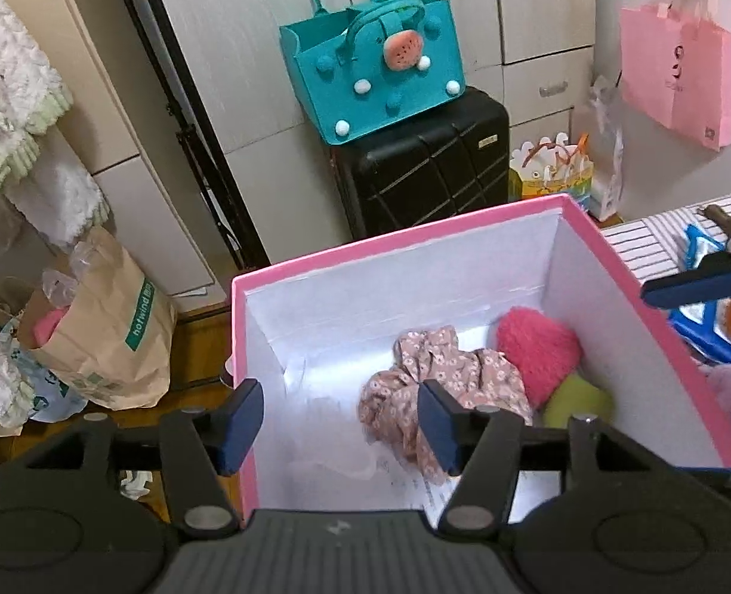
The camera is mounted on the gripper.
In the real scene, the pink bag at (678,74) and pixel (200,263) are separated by 1250mm, point to point.
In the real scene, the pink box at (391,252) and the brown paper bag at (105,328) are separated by 732mm, point to point.
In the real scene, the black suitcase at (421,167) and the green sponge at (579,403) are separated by 602mm, point to point.
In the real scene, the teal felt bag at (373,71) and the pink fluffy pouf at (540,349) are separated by 569mm, point to point.
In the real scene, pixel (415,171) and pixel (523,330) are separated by 550mm, point to point.
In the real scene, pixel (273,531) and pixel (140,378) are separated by 914mm, point to point.
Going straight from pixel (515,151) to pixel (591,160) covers 221mm.
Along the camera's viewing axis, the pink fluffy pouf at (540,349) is 258mm out.
